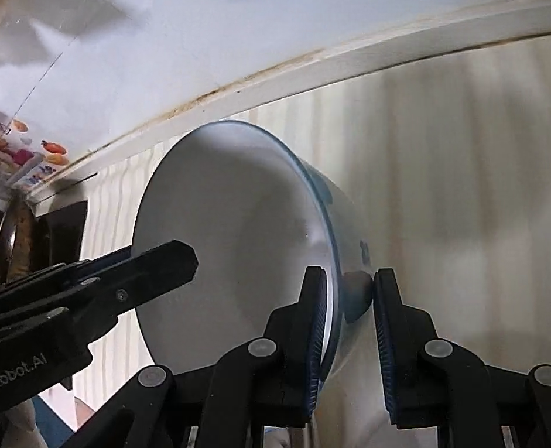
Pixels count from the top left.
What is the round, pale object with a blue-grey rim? A bowl
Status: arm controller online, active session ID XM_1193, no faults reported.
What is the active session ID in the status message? The active session ID is XM_1193.
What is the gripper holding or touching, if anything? The gripper is holding a bowl by its rim.
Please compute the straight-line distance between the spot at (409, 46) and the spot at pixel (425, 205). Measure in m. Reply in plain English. The distance from the spot at (409, 46) to the spot at pixel (425, 205) is 0.160 m.
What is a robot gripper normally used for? Grasping and moving objects
